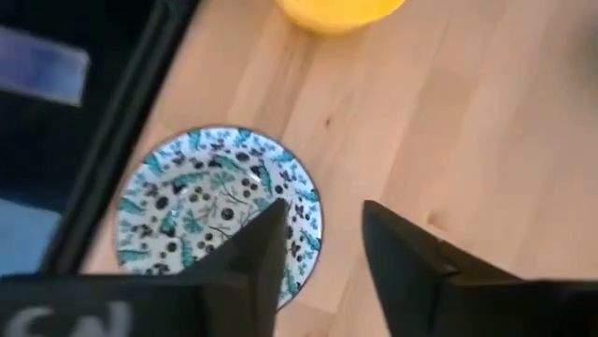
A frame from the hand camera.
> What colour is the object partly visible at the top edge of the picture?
It is yellow.
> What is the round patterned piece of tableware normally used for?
It is normally used for holding or serving food.
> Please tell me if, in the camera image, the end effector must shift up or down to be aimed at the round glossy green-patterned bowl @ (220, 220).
down
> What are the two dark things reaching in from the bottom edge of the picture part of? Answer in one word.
Gripper
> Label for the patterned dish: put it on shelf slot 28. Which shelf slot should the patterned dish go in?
The patterned dish should go in shelf slot 28.
